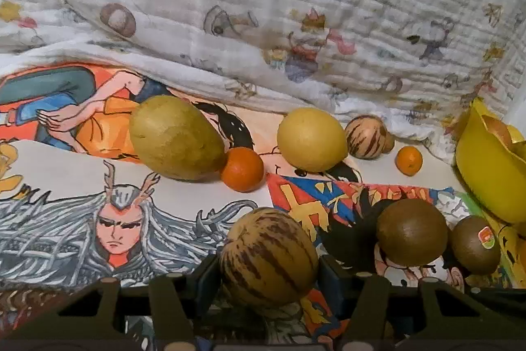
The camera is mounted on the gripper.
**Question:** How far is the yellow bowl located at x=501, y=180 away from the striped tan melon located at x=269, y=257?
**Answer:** Somewhere around 13.9 inches.

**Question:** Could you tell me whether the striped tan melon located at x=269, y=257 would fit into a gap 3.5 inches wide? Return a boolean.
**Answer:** True

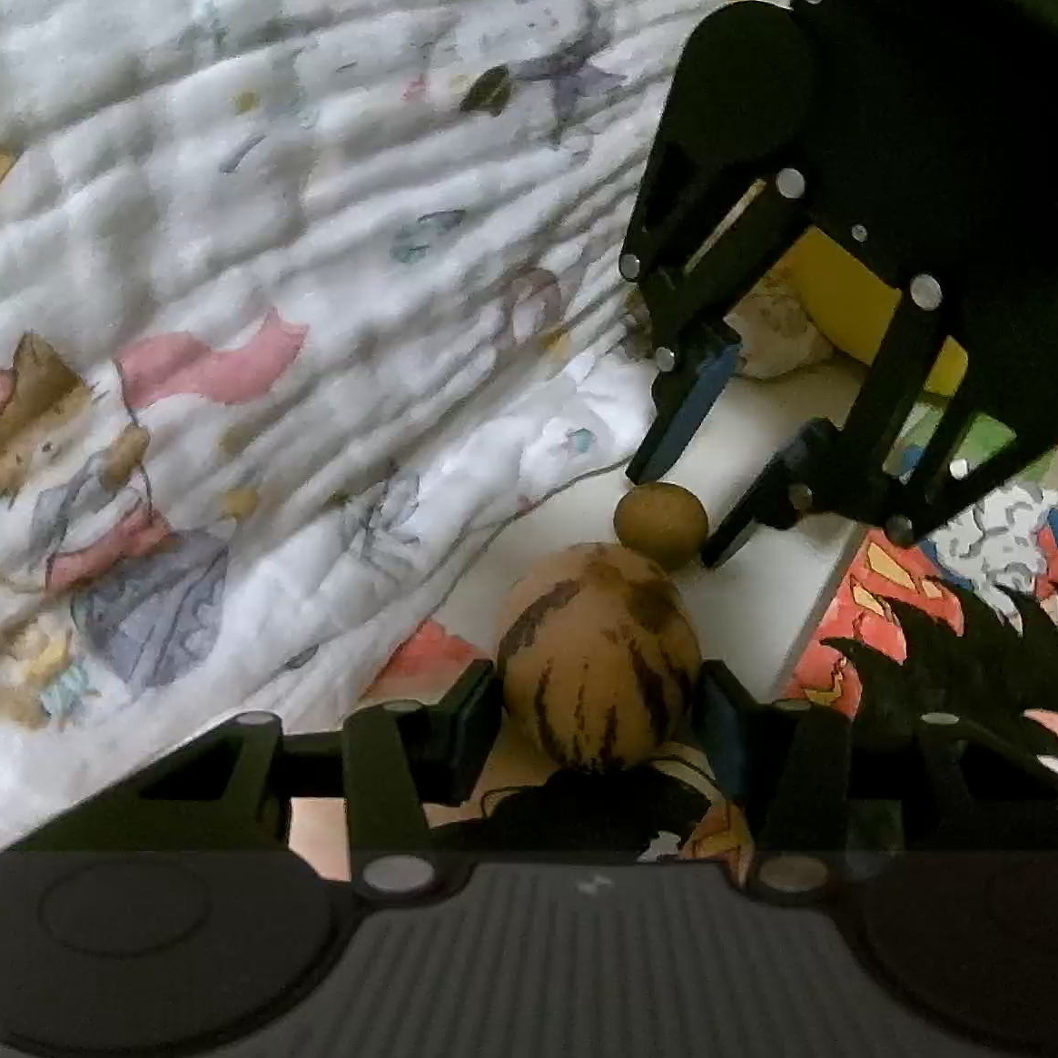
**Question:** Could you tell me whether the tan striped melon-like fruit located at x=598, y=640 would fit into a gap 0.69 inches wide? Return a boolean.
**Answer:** False

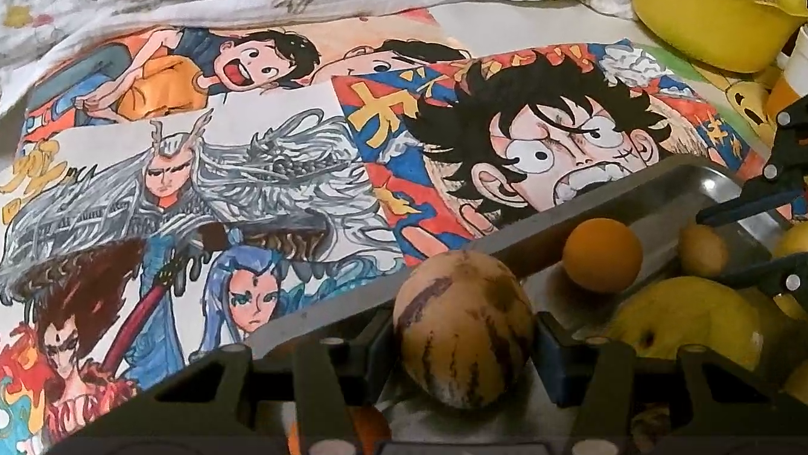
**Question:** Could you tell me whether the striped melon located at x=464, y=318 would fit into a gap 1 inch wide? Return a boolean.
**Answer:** False

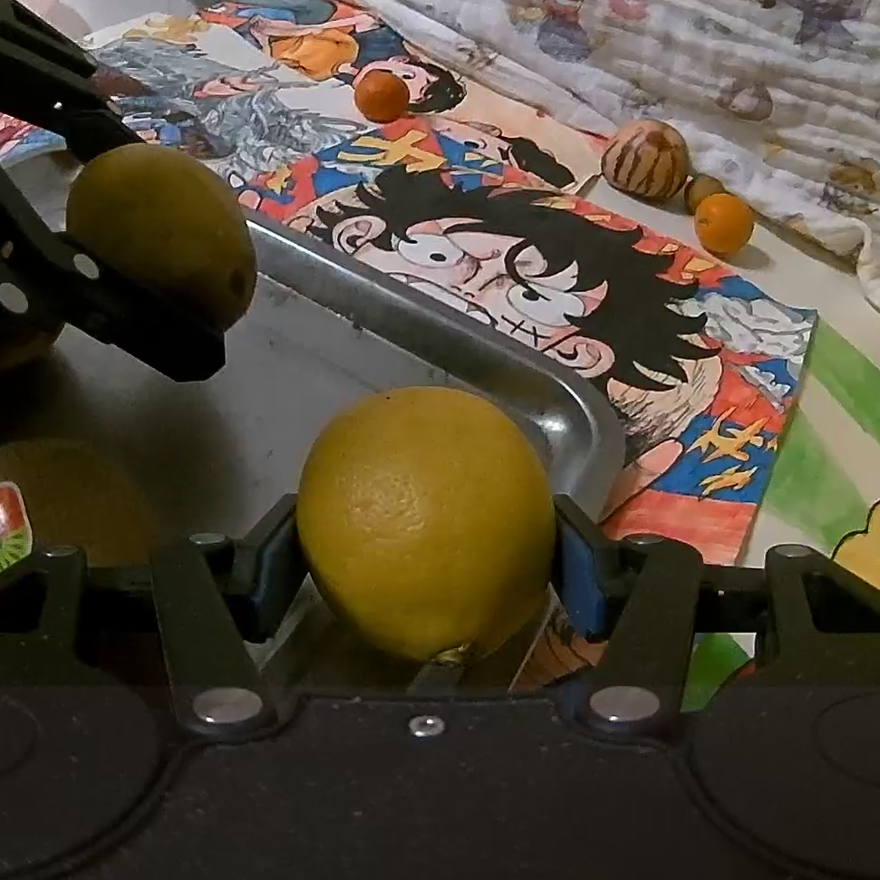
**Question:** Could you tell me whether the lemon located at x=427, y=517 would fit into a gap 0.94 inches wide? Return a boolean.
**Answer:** False

